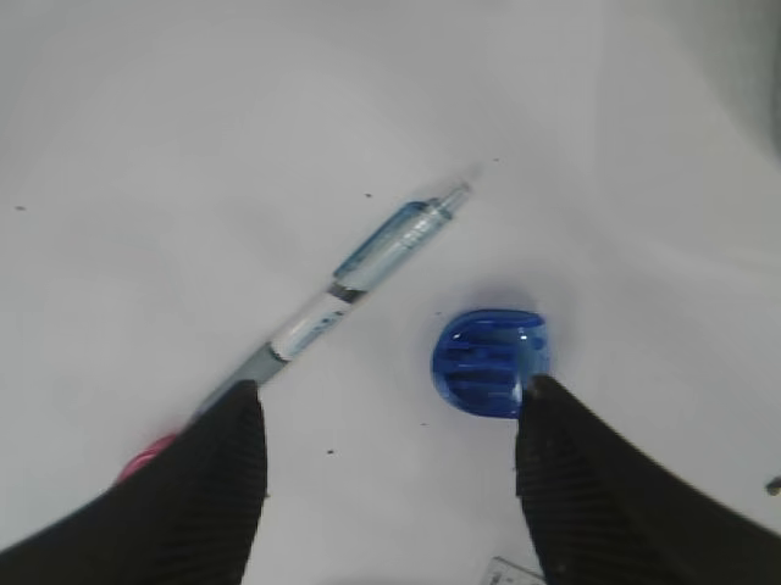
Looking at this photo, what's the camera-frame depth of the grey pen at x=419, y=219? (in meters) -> Roughly 0.221m.
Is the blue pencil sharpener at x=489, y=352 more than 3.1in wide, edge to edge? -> Nope.
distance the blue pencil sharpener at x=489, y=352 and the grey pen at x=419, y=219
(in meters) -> approx 0.055m
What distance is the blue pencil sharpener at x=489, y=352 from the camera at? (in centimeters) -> 21.3cm from the camera.
